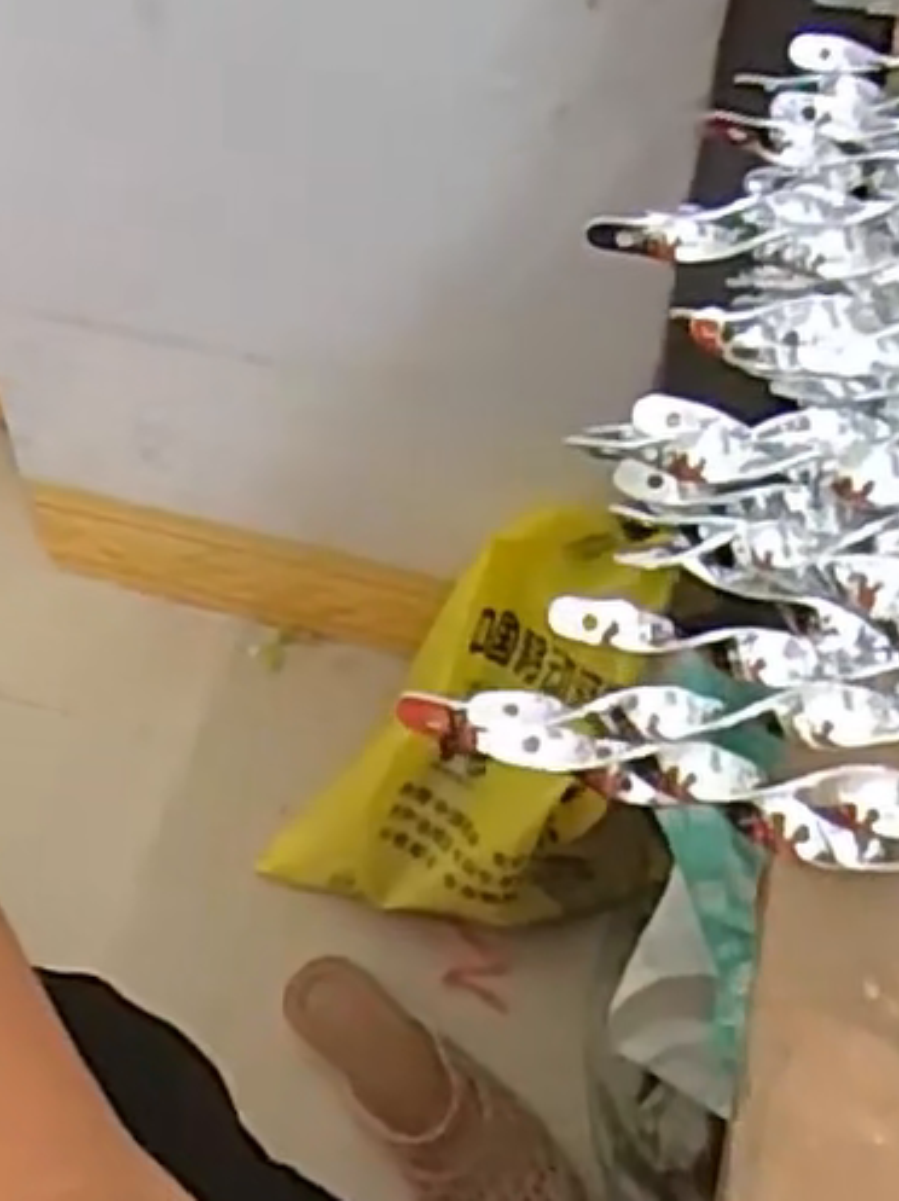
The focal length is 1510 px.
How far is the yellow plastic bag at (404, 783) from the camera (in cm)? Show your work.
Edges: (543, 506), (543, 924)
Physical size ≈ 26.7 cm
Apparent size = 924 - 506 = 418 px
Depth = focal length · physical size / apparent size = 1510 · 26.7 / 418 = 96.5 cm
